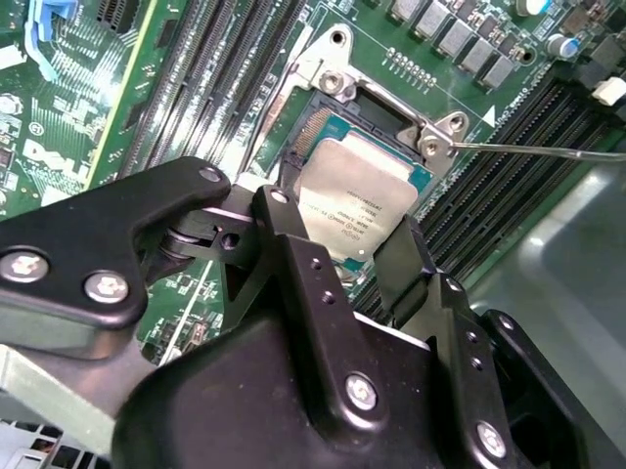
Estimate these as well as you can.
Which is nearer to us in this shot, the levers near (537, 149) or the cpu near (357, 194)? levers
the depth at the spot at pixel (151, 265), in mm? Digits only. 99
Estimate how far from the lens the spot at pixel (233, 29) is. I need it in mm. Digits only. 132
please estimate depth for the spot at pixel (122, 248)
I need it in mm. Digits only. 71
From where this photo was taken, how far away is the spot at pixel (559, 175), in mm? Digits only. 159
